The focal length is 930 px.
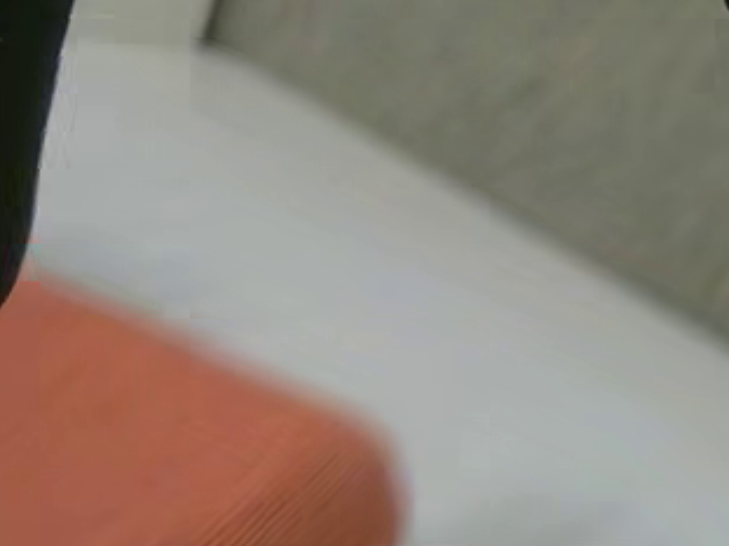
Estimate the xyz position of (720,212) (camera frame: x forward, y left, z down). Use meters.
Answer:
(0.623, -0.249, -0.043)

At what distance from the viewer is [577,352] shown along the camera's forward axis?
0.55 meters

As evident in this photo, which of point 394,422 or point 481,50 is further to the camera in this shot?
point 481,50

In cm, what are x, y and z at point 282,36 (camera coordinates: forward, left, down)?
(88.4, 7.5, -22.3)

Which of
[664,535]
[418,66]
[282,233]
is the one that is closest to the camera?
[664,535]

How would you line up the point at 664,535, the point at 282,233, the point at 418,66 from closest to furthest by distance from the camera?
the point at 664,535
the point at 282,233
the point at 418,66

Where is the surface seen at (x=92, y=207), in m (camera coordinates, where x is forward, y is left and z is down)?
(0.550, 0.153, -0.038)

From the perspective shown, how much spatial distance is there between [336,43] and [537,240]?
275mm

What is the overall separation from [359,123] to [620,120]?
253 mm

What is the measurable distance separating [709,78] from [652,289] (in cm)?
15.7

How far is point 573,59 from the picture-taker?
0.69m

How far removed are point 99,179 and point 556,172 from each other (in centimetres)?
33.2

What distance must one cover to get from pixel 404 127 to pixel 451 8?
0.11m

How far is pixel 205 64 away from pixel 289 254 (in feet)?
1.22

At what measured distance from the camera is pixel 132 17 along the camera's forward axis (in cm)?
86.7

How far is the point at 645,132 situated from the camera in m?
0.65

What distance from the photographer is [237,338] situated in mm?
467

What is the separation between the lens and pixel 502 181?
2.427ft

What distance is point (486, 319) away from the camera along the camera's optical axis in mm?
555

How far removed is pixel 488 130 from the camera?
2.440ft

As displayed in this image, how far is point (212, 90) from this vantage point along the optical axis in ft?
2.67

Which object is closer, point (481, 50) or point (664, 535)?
point (664, 535)

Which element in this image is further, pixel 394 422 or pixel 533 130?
pixel 533 130
